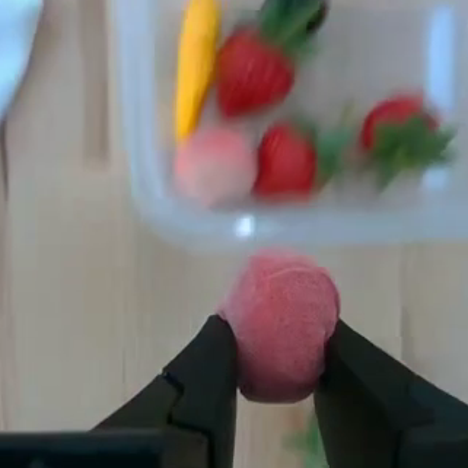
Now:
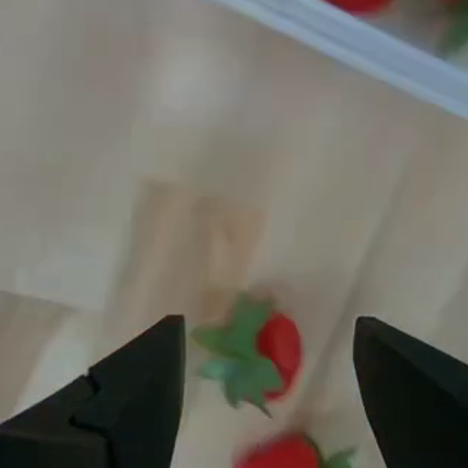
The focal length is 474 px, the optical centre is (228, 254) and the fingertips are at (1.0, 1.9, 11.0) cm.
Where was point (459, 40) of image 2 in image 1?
[393, 177]
